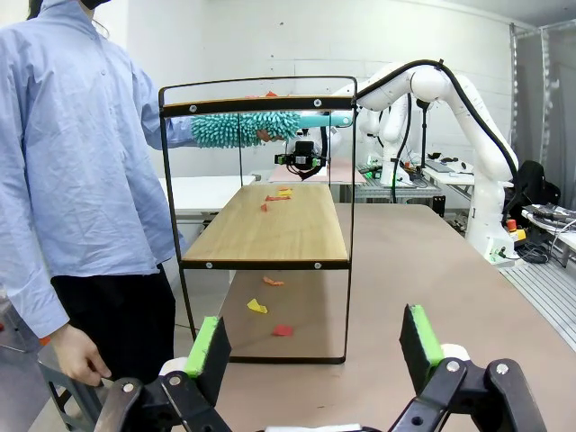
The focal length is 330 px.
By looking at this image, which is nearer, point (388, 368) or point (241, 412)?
point (241, 412)

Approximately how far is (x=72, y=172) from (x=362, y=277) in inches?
22.48

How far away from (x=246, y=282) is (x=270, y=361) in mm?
238

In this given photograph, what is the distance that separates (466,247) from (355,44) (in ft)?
10.511

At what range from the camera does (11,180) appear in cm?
34.3

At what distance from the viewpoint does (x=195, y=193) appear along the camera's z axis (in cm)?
138.2

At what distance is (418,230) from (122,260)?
76.5 cm

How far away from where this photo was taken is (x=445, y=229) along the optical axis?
0.898 meters

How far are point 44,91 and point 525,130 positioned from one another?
4317mm

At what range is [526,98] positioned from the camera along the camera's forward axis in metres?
2.965

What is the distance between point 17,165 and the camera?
1.154 ft

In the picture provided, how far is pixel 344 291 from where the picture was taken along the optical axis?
60.7 cm

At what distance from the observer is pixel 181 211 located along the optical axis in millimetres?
1179

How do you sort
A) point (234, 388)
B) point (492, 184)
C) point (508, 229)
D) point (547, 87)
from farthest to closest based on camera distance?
point (547, 87) > point (508, 229) > point (492, 184) > point (234, 388)

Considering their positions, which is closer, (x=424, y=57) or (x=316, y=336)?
(x=316, y=336)

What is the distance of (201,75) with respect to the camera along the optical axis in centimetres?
306.6

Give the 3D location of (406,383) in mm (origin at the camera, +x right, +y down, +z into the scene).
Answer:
(155, 214, 373)

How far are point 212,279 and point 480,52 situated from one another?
3.958 meters

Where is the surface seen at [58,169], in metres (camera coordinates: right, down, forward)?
(-0.349, -0.078, 0.406)

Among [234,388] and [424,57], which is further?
[424,57]

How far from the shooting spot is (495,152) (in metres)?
0.844

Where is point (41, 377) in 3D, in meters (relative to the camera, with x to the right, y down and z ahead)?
(-1.337, 0.848, 1.252)

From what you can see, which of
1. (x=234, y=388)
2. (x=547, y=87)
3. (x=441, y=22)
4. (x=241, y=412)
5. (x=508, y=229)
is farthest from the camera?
(x=441, y=22)
